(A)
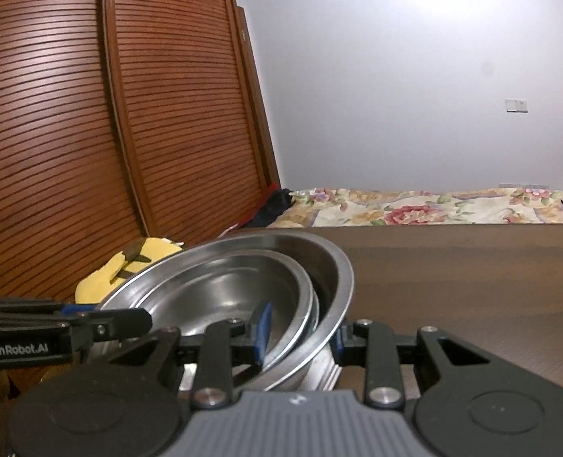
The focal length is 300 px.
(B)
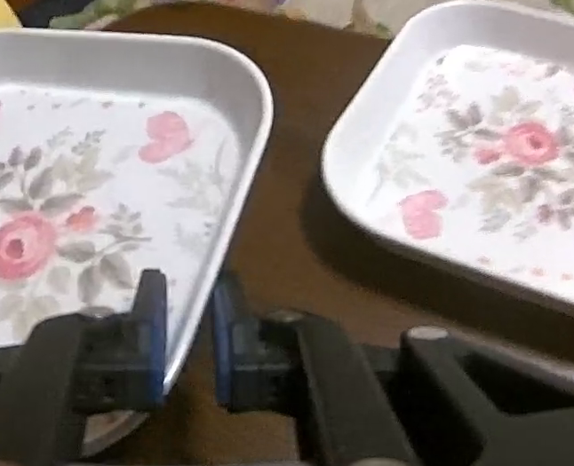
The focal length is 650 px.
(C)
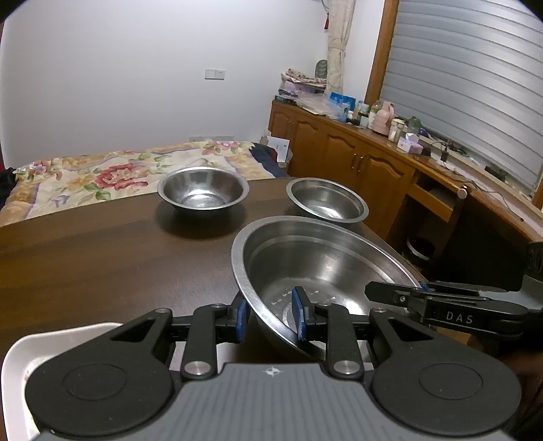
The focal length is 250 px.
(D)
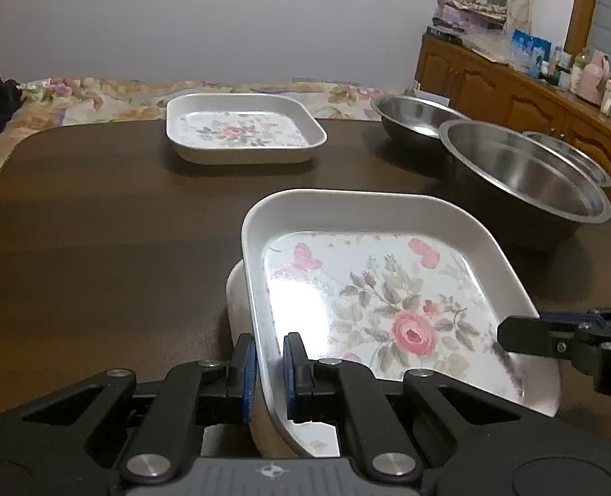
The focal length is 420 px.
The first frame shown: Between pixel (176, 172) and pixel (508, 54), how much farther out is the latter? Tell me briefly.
It's 0.26 metres deeper.
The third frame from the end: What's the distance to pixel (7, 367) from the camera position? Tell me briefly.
0.08 metres, roughly.
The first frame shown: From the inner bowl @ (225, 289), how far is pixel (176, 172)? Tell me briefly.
approx 0.94 metres
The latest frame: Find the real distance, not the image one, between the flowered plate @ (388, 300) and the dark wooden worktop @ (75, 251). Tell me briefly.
Around 0.19 metres.
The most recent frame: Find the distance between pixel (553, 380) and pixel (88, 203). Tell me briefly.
Approximately 0.32 metres.
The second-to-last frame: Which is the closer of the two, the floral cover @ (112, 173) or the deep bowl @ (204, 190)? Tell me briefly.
The deep bowl is closer.
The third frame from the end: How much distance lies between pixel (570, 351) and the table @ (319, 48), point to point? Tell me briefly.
My estimate is 0.19 metres.
